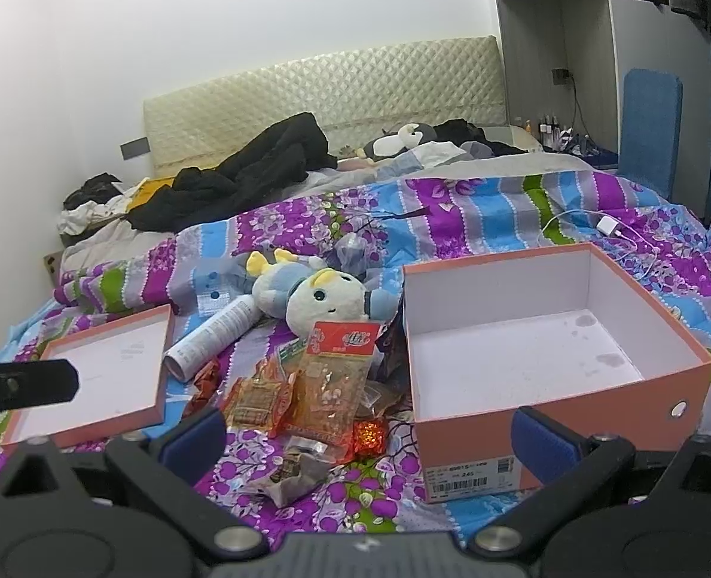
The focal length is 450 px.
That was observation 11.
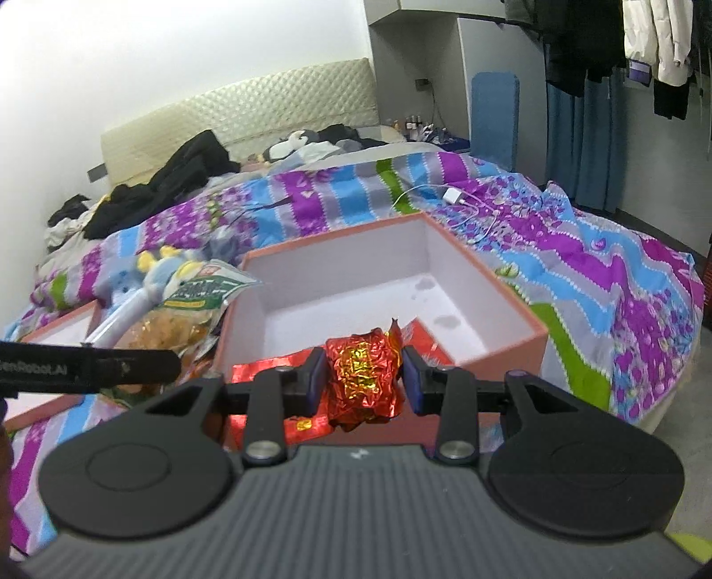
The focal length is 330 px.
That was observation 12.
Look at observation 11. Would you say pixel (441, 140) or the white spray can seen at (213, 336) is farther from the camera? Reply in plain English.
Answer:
It would be pixel (441, 140).
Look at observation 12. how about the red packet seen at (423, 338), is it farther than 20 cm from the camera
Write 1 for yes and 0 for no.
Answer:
1
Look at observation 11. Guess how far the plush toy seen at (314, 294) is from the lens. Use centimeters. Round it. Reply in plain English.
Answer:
Its depth is about 68 cm.
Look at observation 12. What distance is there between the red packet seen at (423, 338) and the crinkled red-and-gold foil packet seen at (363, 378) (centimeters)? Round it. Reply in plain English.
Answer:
approx 25 cm
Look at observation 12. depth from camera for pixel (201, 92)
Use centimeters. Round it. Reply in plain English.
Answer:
Close to 168 cm.
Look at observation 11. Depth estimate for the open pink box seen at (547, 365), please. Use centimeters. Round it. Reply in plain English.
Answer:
Looks like 57 cm.
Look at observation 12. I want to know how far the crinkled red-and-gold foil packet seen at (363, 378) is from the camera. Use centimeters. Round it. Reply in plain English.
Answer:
13 cm, roughly.
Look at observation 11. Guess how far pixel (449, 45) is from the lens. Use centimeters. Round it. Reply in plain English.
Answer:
196 cm.
